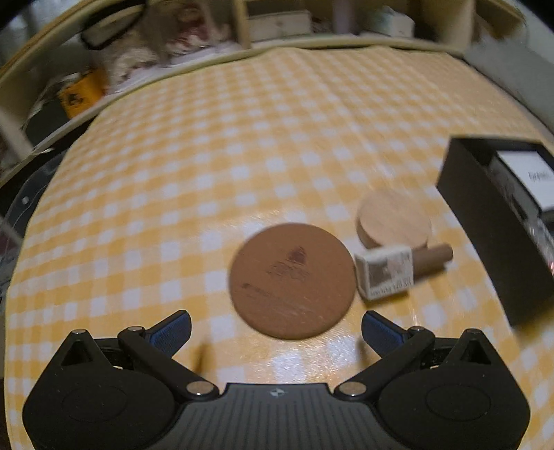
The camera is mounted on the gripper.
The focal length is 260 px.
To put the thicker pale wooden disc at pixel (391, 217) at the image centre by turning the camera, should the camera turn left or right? Right.
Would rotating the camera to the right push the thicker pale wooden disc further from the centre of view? No.
